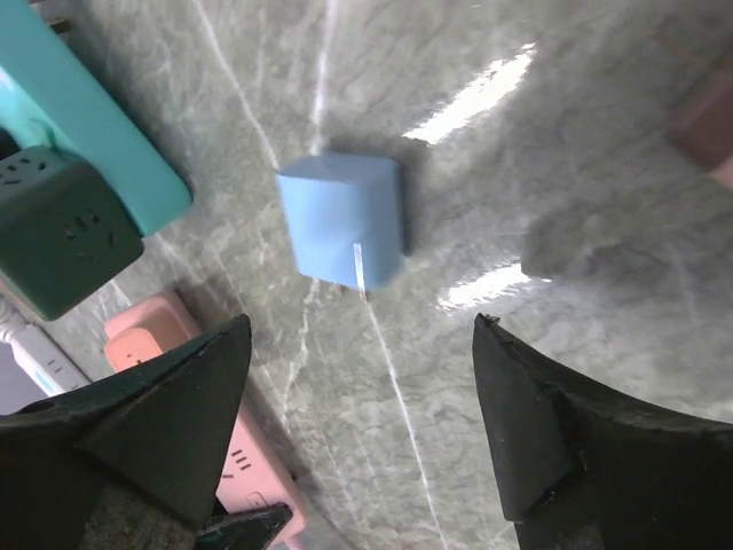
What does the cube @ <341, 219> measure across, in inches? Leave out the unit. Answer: 1.7
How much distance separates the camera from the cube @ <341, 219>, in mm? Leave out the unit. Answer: 153
